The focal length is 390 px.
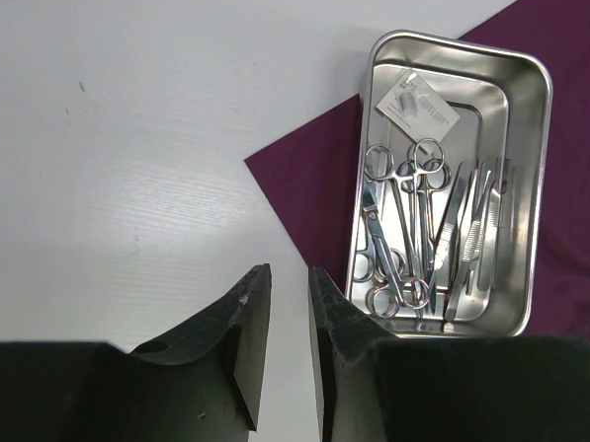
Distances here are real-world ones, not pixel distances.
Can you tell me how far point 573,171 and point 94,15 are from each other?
1.466ft

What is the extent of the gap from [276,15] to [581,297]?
1.258 feet

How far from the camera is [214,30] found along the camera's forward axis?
324 millimetres

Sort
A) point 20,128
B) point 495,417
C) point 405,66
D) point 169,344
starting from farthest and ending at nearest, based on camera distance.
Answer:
point 405,66 > point 20,128 > point 169,344 > point 495,417

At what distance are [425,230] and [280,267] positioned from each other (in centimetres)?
13.2

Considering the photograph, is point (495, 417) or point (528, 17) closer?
point (495, 417)

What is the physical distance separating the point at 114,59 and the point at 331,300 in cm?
29.8

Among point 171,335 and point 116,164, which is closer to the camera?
point 171,335

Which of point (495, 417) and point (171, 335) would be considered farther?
point (171, 335)

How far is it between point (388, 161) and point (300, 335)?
0.169m

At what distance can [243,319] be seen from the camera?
9.8 centimetres

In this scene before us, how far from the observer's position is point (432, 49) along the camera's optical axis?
0.313m

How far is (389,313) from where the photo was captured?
0.333 metres

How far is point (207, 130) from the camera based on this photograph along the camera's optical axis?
0.321 m

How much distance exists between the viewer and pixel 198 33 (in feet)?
1.055

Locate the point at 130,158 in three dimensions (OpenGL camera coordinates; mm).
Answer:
(-131, 50, -312)

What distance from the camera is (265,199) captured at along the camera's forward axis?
0.326 metres

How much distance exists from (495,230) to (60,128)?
0.377m

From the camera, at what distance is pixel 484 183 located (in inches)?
13.62

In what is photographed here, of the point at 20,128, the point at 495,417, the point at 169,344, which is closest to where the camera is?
the point at 495,417

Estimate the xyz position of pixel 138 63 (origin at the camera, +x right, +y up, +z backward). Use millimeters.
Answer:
(-126, 127, -315)

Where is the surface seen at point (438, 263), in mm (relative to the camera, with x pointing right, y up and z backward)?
(128, -38, -340)

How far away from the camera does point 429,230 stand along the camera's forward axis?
340 millimetres
